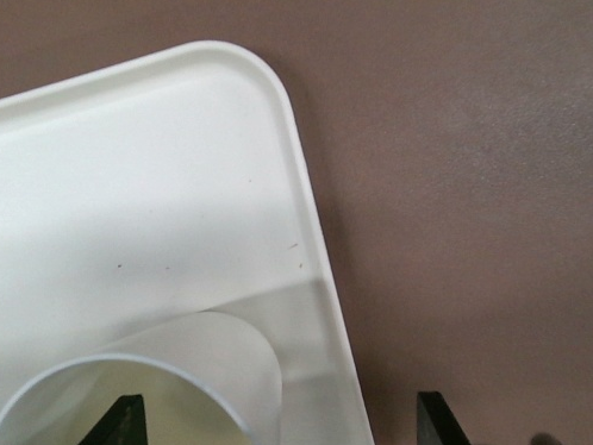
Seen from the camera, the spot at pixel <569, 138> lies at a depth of 18 cm.
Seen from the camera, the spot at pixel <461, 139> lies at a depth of 18 cm.
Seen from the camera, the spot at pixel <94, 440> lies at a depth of 12 cm.
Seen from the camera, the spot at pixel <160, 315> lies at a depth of 20 cm.
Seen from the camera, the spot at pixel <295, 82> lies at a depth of 19 cm.
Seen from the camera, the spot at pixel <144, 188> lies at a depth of 19 cm.
